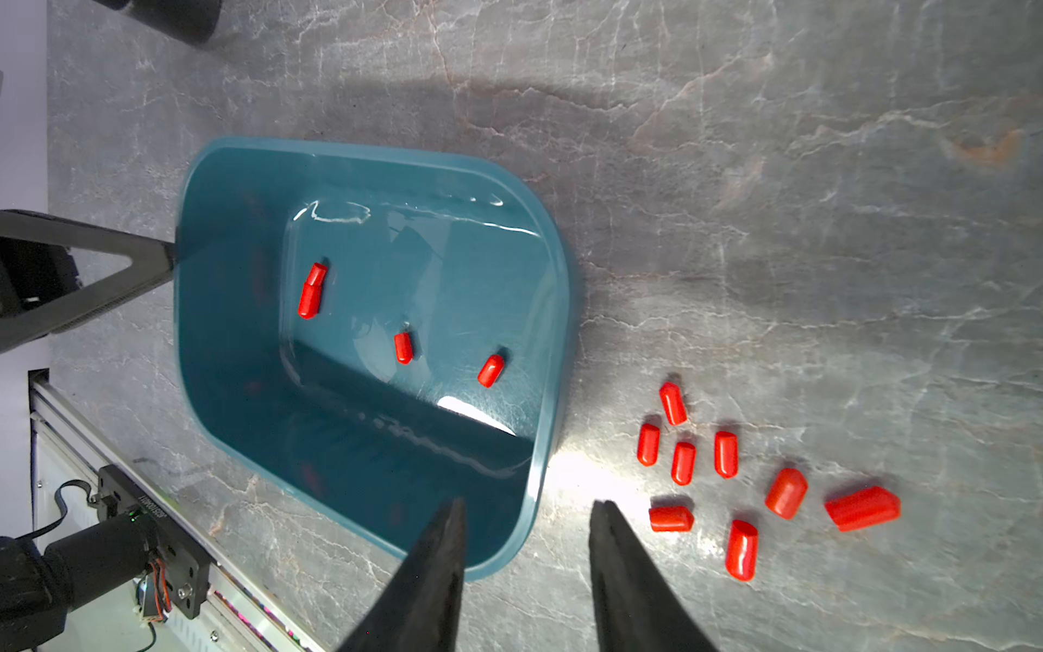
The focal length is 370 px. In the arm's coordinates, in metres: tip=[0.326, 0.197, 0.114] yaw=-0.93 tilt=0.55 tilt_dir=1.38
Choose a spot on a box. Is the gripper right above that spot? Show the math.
Box: pixel (236, 282)
Spot straight below the gripper: (601, 410)
Error right in the image ≈ -0.236 m
Error up in the image ≈ 0.060 m
Image right, in the arm's axes = (cos(yaw), sin(yaw)) = (cos(-0.93), sin(-0.93)) = (0.598, -0.802)
Image up, in the arm's axes = (-sin(yaw), cos(yaw)) = (0.802, 0.598)
Move = error right × image right + error up × image up = -0.236 × (0.598, -0.802) + 0.060 × (0.802, 0.598) = (-0.093, 0.225) m
Goal = tip + move = (0.326, 0.197) + (-0.093, 0.225) = (0.233, 0.422) m
Length of the move = √((-0.093)² + 0.225²) = 0.243 m
Lined up (within 0.02 m)? 0.243 ≥ 0.02, so no
